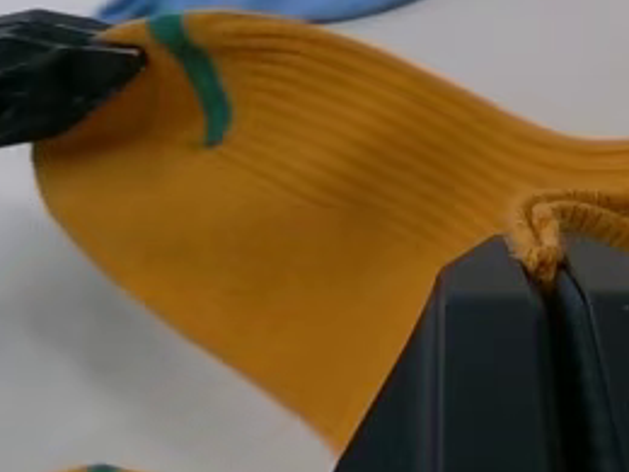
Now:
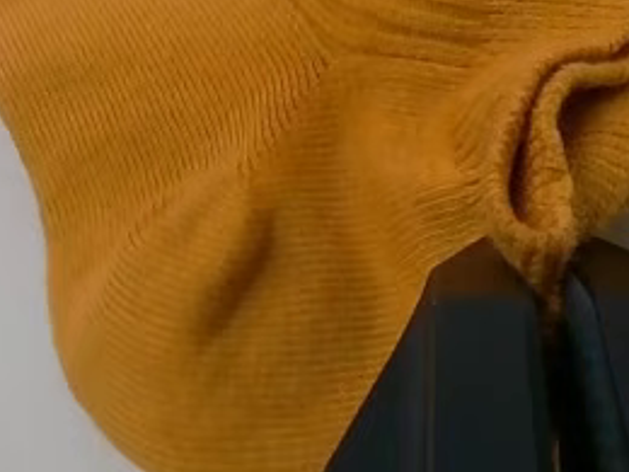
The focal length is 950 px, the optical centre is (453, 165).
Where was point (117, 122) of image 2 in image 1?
out of view
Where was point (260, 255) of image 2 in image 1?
out of view
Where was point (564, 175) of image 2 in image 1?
moved
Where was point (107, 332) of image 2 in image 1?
out of view
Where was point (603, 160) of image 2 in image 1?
moved
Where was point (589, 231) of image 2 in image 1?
moved
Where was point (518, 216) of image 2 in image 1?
moved
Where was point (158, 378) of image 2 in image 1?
out of view
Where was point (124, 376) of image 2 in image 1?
out of view
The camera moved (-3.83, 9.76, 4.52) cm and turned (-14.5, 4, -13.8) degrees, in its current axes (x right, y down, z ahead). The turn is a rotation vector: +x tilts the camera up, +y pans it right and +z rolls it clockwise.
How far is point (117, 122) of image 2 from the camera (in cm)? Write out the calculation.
Same point in image 1: out of view, so can't triangulate
Depth by eye ≈ 12.9 cm
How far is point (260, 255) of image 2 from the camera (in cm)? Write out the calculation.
Same point in image 1: out of view, so can't triangulate
Depth by eye ≈ 10.8 cm
